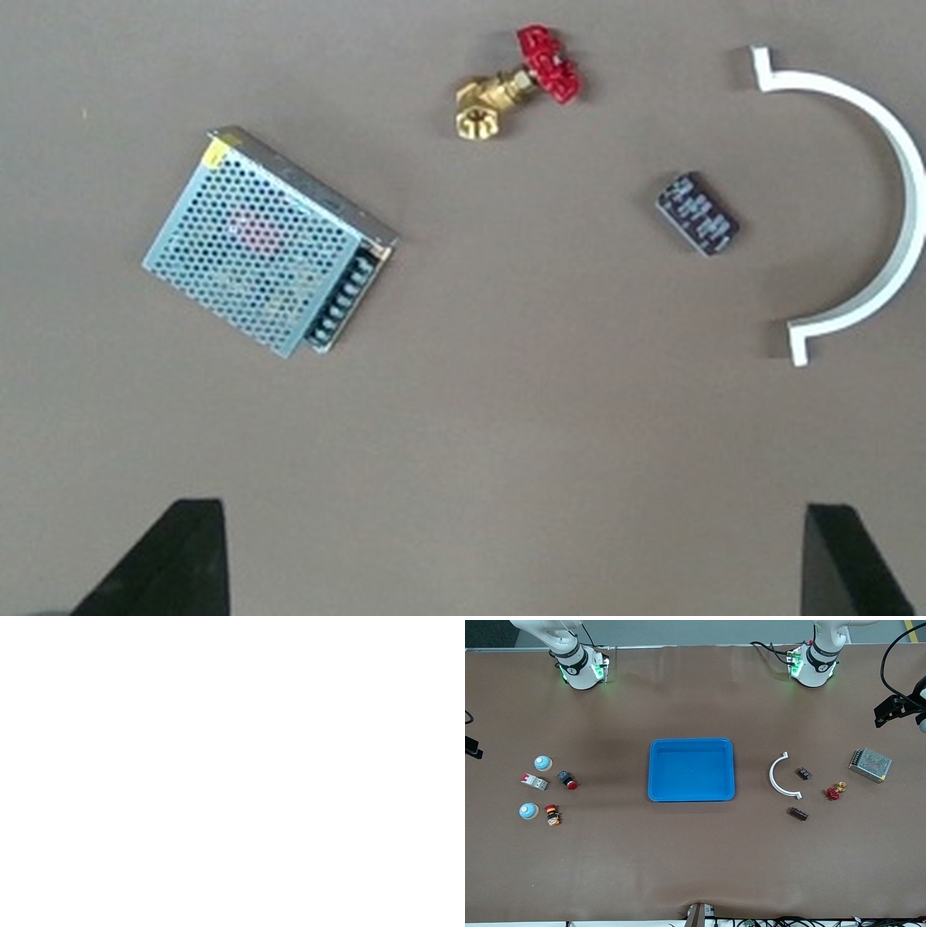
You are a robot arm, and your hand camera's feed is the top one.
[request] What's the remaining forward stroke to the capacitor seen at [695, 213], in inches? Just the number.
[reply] 16.8
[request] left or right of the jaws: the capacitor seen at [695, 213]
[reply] right
